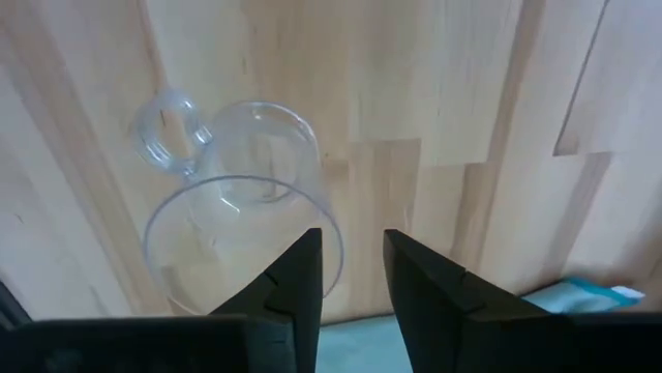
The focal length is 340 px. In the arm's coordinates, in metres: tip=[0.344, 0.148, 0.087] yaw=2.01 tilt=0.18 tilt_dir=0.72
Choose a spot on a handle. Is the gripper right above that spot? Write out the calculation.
Handle: at (173, 99)
Where the gripper would land: (339, 135)
Gap right in the image ~ -0.085 m
Gap up in the image ~ 0.023 m
Image right, in the arm's axes = (cos(yaw), sin(yaw)) = (cos(2.01), sin(2.01)) = (-0.425, 0.905)
Image up, in the arm's axes = (-sin(yaw), cos(yaw)) = (-0.905, -0.425)
Move = gap right * image right + gap up * image up = -0.085 * (-0.425, 0.905) + 0.023 * (-0.905, -0.425) = (0.015, -0.087) m
Target = tip + move = (0.344, 0.148) + (0.015, -0.087) = (0.359, 0.061) m
Distance to move = sqrt(0.015**2 + (-0.087)**2) = 0.088 m
Lined up (within 0.02 m)? 0.088 >= 0.02, so no
